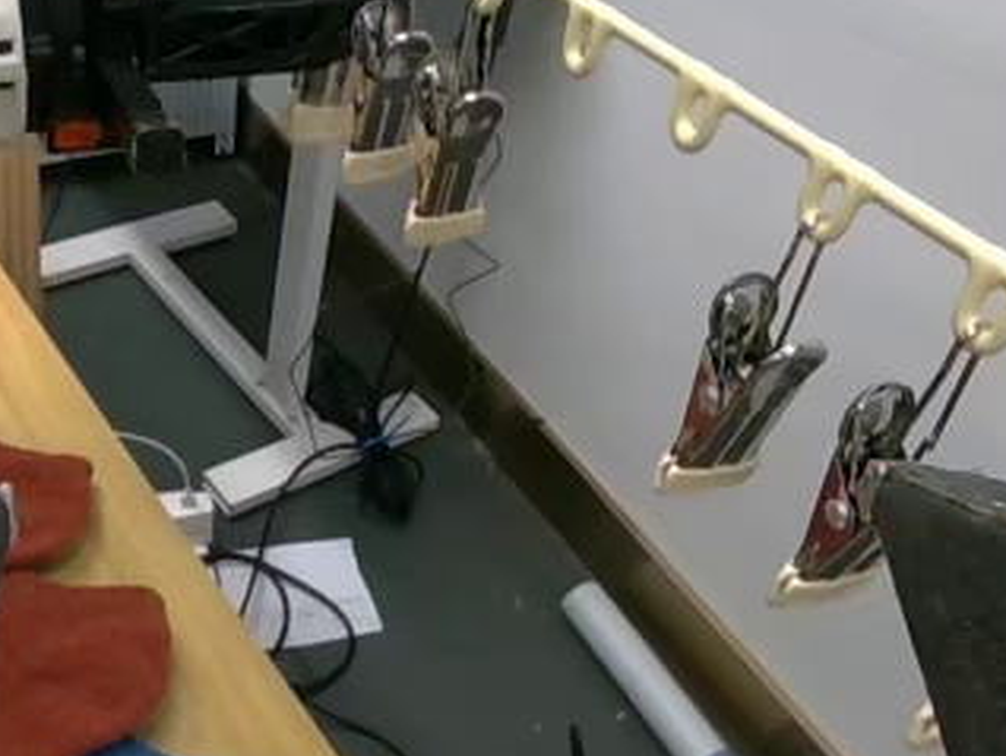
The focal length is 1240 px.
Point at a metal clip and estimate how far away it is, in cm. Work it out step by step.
Pixel: (751, 378)
Edges: (703, 349), (806, 382)
Apparent size = √((806 - 703)² + (382 - 349)²) = 108 px
True size ≈ 2.8 cm
Depth = focal length × true size / apparent size = 1240 × 2.8 / 108 = 32.1 cm
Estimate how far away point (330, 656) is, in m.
1.21
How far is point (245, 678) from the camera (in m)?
0.46
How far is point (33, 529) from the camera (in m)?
0.49
